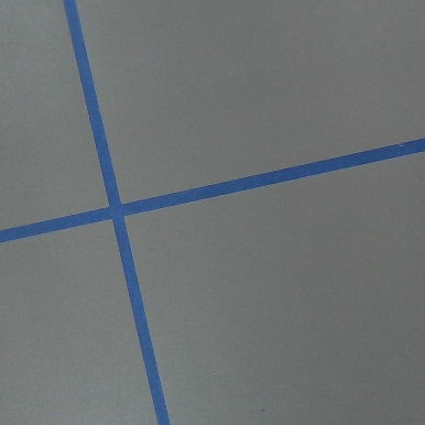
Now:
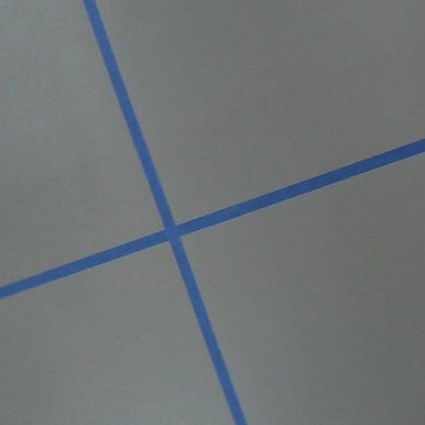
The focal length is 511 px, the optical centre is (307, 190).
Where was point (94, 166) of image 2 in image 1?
[42, 132]
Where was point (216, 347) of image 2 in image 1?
[147, 335]
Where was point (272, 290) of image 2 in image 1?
[213, 282]
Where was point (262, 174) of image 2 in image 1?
[218, 162]
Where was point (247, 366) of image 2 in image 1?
[177, 358]
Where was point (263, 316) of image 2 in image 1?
[201, 308]
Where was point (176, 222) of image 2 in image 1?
[122, 201]
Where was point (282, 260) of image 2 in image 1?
[227, 253]
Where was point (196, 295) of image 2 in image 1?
[133, 279]
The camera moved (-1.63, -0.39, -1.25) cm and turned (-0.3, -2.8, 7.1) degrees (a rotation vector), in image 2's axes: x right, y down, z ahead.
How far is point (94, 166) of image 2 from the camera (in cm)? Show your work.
Match in image 1: (42, 132)
Lens distortion: small
With the camera's turn undone = (42, 132) rotated by (0.3, 2.8, -7.1) degrees = (68, 162)
Disparity in x = 68 − 94 = -26 px
Pixels from centre = 68 − 307 = -239 px
Depth = (focal length × move right − pixels from centre × move ahead) / disparity = (511 × (-1.63) − (-239) × (-1.25)) / (-26) = (-832.93 − 298.75) / (-26) = -1131.68 / (-26) = 43.5 cm
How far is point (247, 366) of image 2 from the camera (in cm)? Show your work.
Match in image 1: (177, 358)
Lens distortion: small
With the camera's turn undone = (177, 358) rotated by (0.3, 2.8, -7.1) degrees = (225, 366)
Disparity in x = 225 − 247 = -22 px
Pixels from centre = 225 − 307 = -82 px
Depth = (focal length × move right − pixels from centre × move ahead) / disparity = (511 × (-1.63) − (-82) × (-1.25)) / (-22) = (-832.93 − 102.5) / (-22) = -935.43 / (-22) = 42.5 cm
